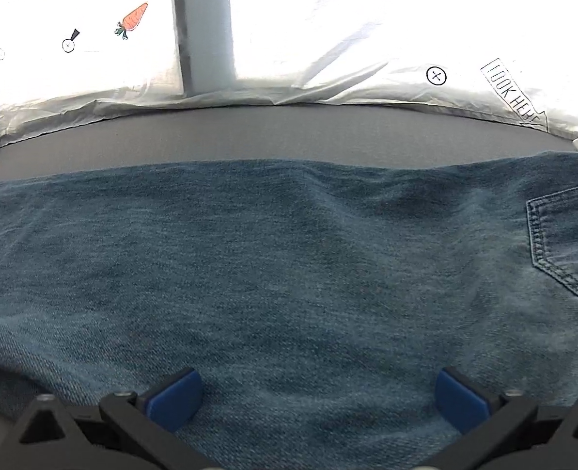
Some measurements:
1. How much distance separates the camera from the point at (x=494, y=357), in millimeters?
~134 mm
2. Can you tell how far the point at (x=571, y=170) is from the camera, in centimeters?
~21.0 cm
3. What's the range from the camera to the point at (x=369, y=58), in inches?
~17.4 in
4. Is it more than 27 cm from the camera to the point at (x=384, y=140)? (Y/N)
Y
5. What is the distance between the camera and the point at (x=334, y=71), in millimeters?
~453 mm
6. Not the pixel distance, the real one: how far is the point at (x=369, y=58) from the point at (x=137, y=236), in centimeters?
~38.0 cm
